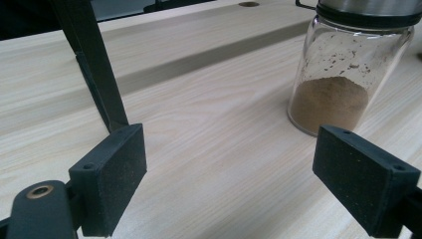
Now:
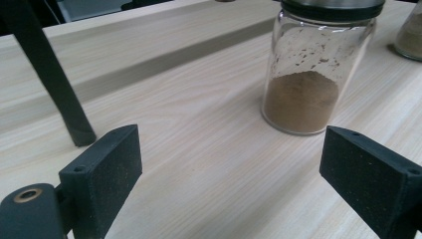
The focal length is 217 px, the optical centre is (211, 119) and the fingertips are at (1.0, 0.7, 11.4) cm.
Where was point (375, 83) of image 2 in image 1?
[405, 91]
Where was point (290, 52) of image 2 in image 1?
[319, 57]
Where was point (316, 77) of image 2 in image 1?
[344, 82]
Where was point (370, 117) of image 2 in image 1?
[399, 124]
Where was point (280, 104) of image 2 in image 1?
[308, 107]
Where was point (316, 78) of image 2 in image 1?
[345, 83]
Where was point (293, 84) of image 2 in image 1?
[321, 88]
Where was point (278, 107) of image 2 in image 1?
[305, 109]
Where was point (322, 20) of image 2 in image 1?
[358, 26]
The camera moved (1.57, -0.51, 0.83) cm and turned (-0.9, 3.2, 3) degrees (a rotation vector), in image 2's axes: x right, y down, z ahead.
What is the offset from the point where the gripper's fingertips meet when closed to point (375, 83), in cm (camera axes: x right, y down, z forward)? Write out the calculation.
Same point in image 1: (405, 91)
Lens distortion: small
With the camera's turn undone = (405, 91) rotated by (0.9, -3.2, -3) degrees = (383, 80)
Disparity in x = 383 − 375 = 8 px, too small to triangulate
Depth by eye ≈ 26.7 cm
Right of the camera ≈ 20.5 cm
Down from the camera ≈ -4.6 cm
Offset = (right, down, depth) − fingertips = (20.5, -4.6, 26.7) − (1.0, 0.7, 11.4) = (19.5, -5.3, 15.3) cm
Is that point where the fingertips would close? no
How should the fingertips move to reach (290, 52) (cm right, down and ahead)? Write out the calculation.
Same point in image 1: (319, 57)
Lens distortion: small, but the point shifts too little to triangulate reliably
Depth by eye ≈ 16.0 cm
Right of the camera = (x − centre x) × depth ÷ focal length = (290 − 211) × 16.0 ÷ 217 = 5.8 cm
Down from the camera = (y − centre y) × depth ÷ focal length = (52 − 119) × 16.0 ÷ 217 = -4.9 cm
Offset = (right, down, depth) − fingertips = (5.8, -4.9, 16.0) − (1.0, 0.7, 11.4) = (4.8, -5.6, 4.6) cm
Is that point where the fingertips would close? no
